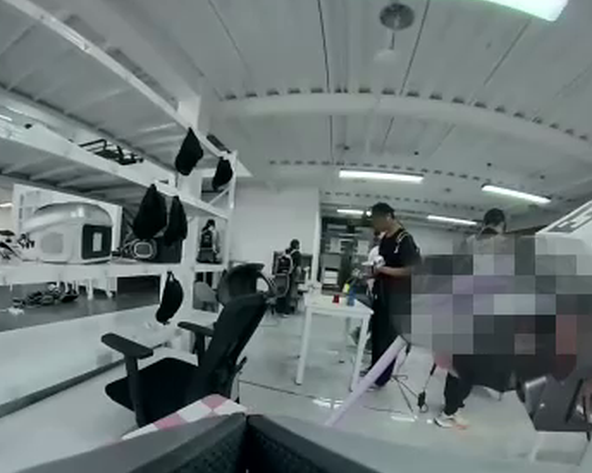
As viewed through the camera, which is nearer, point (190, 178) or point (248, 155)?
point (190, 178)

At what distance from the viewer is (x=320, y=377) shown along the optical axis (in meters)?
2.25

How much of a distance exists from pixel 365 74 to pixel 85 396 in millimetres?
3357

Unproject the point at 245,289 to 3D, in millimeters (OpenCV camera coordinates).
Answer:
(-205, 217, 1034)

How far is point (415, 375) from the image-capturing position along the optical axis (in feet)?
8.39

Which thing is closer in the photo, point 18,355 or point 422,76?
point 18,355

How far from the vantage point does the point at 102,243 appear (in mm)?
927

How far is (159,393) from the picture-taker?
89.6 centimetres

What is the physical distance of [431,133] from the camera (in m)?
3.24

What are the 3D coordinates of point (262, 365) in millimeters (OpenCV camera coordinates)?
(-293, 1244, 2292)

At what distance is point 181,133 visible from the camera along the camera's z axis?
4.874 ft

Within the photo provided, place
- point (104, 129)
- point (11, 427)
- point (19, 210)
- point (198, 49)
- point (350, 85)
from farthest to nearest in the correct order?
point (19, 210) → point (350, 85) → point (198, 49) → point (104, 129) → point (11, 427)

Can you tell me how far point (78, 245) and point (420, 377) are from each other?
3.18 metres

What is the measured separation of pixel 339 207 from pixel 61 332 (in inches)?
184.70

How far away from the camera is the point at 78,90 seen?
35.23 inches

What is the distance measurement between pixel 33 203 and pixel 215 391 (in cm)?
517.9

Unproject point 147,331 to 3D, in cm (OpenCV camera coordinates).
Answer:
(-79.7, 49.7, 118.1)

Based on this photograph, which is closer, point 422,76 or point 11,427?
point 11,427

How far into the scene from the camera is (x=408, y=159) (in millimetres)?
4090

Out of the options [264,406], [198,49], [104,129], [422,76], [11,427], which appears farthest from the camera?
[422,76]

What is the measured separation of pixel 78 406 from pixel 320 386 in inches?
74.51

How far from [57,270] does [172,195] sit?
2.403 feet

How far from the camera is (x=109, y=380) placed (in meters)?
1.23
